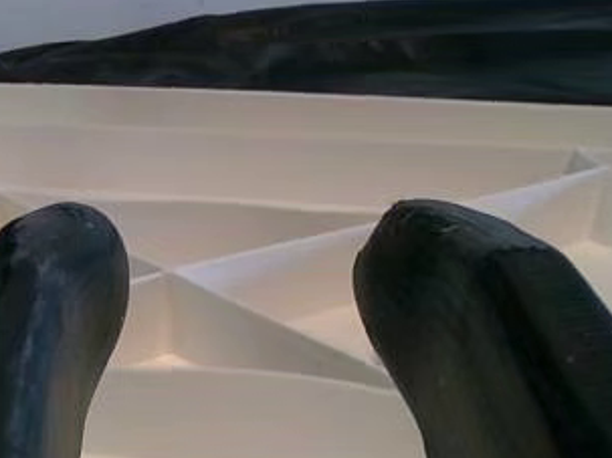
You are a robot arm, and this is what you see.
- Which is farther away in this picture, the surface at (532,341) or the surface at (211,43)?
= surface at (211,43)
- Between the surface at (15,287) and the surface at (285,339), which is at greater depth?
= surface at (285,339)
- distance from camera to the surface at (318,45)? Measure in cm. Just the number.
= 58.0
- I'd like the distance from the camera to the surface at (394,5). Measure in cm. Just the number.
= 67.5
